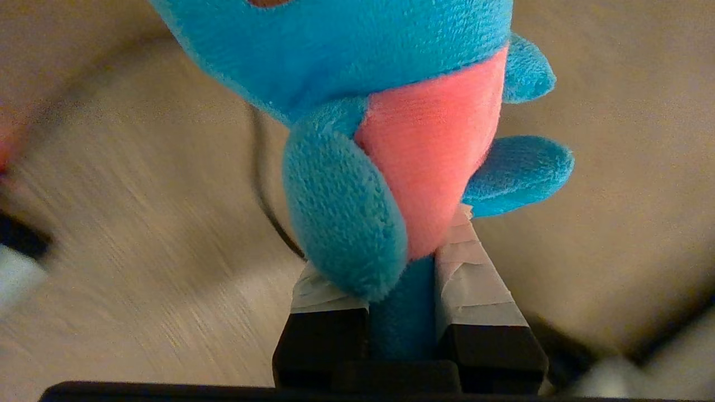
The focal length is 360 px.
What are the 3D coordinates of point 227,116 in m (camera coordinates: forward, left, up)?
(0.391, 0.139, 0.096)

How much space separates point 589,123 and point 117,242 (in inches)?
31.54

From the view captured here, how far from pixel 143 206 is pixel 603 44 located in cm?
78.6

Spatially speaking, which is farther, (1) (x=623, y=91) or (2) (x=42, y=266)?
(1) (x=623, y=91)

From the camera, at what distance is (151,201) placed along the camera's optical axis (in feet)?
1.248

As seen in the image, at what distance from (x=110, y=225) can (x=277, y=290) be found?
20.7 cm

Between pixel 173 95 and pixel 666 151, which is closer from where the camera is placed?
pixel 173 95

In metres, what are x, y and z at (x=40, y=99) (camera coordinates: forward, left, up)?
(0.315, 0.275, 0.092)

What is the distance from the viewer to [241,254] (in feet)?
1.460

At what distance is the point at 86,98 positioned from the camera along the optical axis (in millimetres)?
330

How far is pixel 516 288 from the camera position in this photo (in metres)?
0.719

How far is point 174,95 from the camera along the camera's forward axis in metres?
0.362

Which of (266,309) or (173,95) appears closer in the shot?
(173,95)

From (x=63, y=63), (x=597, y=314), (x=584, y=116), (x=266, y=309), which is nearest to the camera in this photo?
(x=63, y=63)

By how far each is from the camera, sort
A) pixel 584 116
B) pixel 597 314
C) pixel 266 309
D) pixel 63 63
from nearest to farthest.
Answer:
pixel 63 63 → pixel 266 309 → pixel 584 116 → pixel 597 314

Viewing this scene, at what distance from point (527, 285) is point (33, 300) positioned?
0.796 metres

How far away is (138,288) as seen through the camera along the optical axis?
400 millimetres

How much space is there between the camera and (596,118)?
0.712 meters

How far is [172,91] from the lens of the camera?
360 millimetres

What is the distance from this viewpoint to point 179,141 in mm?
376

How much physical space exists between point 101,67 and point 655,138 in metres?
1.092

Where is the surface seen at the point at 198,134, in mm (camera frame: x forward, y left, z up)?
(383, 167, 74)

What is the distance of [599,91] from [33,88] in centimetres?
84.4
